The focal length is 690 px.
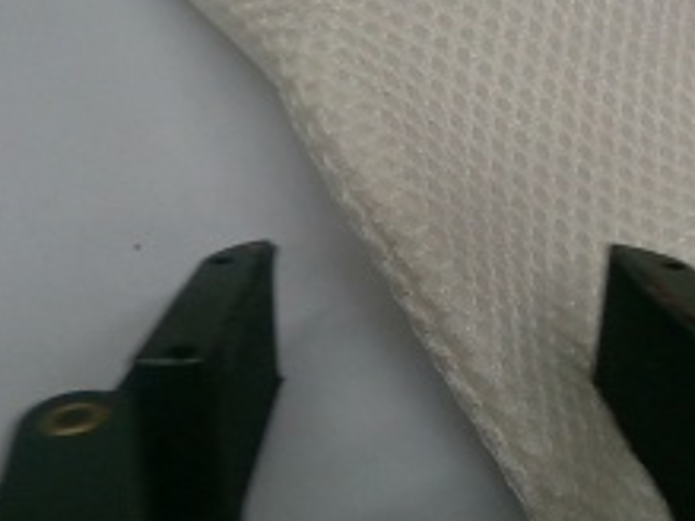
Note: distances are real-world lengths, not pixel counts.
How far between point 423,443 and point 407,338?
15mm

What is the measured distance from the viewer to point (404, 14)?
4.58 inches

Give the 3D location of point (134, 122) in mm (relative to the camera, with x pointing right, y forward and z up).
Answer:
(-41, 135, 27)

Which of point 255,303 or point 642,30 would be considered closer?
point 255,303

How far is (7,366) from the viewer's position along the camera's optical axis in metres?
0.114

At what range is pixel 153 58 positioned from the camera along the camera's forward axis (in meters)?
0.141

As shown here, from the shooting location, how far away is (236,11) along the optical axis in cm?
11.8

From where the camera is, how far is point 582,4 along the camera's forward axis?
5.12 inches

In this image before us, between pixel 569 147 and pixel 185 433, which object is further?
pixel 569 147

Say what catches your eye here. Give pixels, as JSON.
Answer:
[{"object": "mesh", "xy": [690, 84]}]

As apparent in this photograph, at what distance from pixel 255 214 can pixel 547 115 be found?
0.051m

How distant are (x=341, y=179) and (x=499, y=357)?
0.112ft

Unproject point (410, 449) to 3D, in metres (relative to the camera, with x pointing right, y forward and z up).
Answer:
(0.009, 0.096, -0.026)

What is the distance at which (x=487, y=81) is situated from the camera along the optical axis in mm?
115

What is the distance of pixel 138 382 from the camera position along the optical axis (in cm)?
6.9

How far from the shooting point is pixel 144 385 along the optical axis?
0.069 meters

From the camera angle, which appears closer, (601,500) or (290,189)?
(601,500)

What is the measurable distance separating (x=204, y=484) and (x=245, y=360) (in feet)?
0.048
